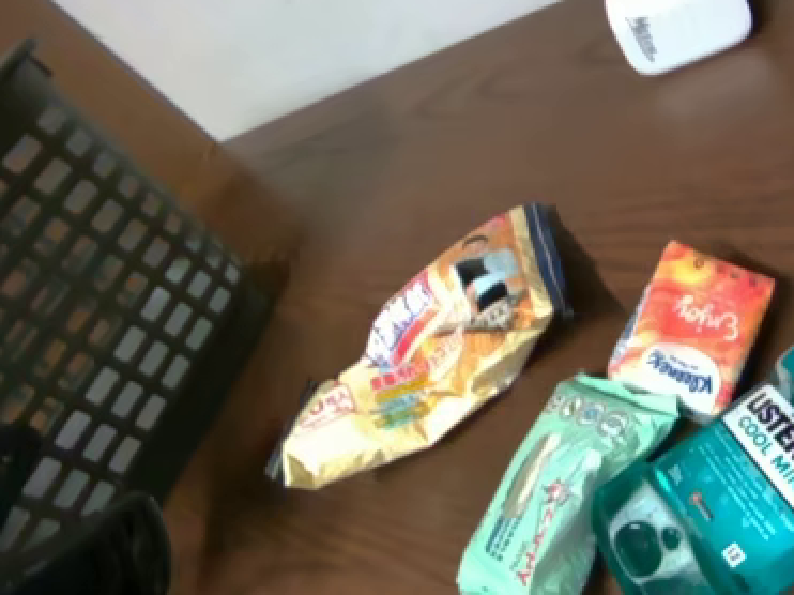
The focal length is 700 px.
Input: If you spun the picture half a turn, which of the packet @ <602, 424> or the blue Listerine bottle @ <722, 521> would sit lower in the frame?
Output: the packet
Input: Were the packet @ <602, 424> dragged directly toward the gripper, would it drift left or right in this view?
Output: left
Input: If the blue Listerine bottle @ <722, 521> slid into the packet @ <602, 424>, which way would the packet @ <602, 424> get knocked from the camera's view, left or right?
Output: left
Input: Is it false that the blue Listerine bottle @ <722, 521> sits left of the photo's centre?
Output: yes
